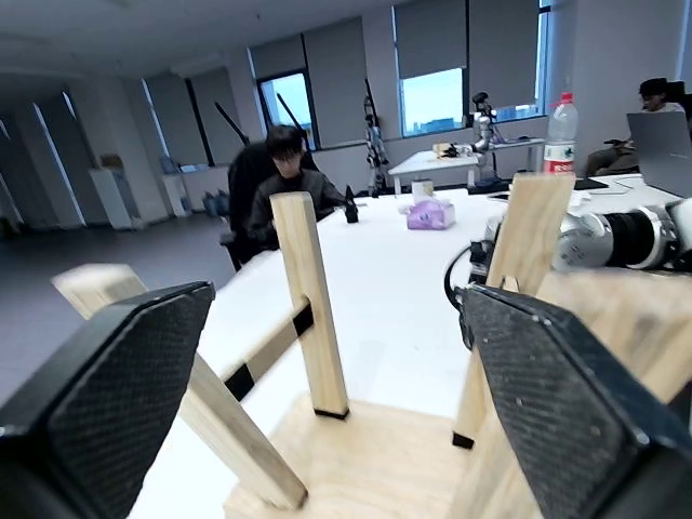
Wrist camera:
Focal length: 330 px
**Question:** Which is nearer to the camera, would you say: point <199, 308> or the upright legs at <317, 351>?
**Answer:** Of point <199, 308> and the upright legs at <317, 351>, nearest the camera position is point <199, 308>.

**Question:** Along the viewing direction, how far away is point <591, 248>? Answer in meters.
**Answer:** From where the picture was taken, point <591, 248> is about 0.344 meters away.

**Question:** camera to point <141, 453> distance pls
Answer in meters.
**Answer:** The camera is separated from point <141, 453> by 0.066 meters.

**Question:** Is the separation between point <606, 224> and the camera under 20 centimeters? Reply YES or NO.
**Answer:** NO

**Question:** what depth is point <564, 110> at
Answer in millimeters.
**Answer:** Point <564, 110> has a depth from the camera of 1001 millimeters.

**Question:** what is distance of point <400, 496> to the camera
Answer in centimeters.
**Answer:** Point <400, 496> sits 24.8 centimeters from the camera.

